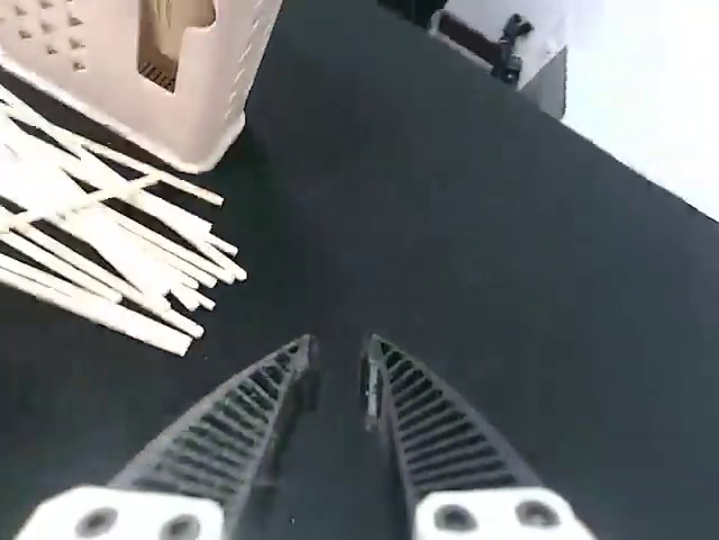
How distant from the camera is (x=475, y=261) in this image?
14.61 inches

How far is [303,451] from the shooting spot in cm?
27.2

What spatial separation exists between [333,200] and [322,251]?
0.128ft

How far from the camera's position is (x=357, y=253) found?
0.33m

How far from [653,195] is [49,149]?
0.50 m

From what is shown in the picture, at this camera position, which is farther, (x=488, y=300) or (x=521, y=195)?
(x=521, y=195)

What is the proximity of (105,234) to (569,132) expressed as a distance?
1.327 feet

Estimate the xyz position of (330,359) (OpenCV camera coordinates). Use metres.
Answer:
(-0.013, 0.056, 0.298)

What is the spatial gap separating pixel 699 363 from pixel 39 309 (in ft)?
1.57

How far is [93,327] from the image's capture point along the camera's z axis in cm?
25.4

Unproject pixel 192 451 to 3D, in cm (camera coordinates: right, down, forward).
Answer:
(-2.9, 3.4, 9.1)

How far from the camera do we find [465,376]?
13.03 inches

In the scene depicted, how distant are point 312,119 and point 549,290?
21.8cm

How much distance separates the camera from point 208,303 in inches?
11.05

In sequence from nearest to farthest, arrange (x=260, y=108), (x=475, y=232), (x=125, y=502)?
(x=125, y=502) → (x=260, y=108) → (x=475, y=232)

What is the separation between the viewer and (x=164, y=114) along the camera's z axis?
0.932 feet

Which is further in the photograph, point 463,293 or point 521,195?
point 521,195

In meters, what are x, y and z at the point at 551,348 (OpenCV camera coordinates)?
(0.143, 0.061, 0.369)

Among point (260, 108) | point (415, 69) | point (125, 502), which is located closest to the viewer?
point (125, 502)

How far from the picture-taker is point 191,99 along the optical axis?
0.901 ft

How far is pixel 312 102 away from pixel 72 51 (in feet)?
0.51

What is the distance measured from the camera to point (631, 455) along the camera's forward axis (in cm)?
36.1

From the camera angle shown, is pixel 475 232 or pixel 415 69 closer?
pixel 475 232
